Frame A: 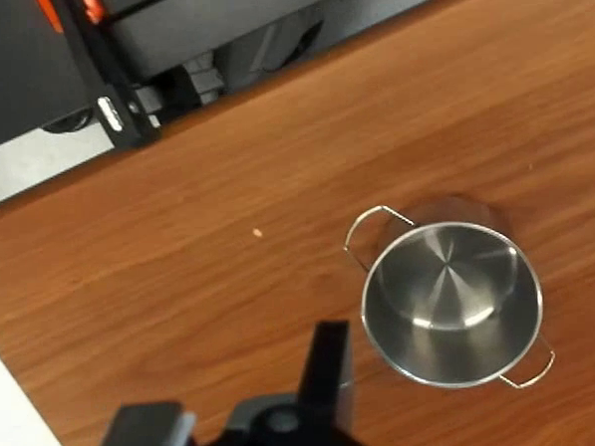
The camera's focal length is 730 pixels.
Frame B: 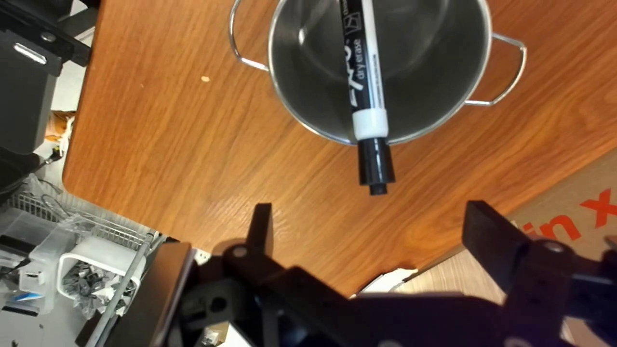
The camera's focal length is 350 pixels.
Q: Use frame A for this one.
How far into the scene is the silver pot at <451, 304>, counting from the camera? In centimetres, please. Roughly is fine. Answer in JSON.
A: {"estimate_cm": 45}
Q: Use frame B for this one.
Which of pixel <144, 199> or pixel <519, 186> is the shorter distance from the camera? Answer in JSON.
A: {"estimate": "pixel <519, 186>"}
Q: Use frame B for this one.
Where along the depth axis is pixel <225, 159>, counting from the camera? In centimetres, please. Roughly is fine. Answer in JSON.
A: {"estimate_cm": 30}
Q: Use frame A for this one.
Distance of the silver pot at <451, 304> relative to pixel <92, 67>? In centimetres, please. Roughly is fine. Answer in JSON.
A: {"estimate_cm": 25}
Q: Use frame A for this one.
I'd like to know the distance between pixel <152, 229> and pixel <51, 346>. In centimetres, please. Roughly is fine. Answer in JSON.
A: {"estimate_cm": 11}
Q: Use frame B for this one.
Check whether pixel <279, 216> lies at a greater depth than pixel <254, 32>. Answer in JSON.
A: {"estimate": true}
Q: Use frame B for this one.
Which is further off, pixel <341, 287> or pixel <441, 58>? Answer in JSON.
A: {"estimate": "pixel <341, 287>"}
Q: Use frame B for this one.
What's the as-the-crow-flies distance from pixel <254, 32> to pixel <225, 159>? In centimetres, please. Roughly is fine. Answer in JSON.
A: {"estimate_cm": 11}
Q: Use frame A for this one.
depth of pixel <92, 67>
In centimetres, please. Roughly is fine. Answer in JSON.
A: {"estimate_cm": 43}
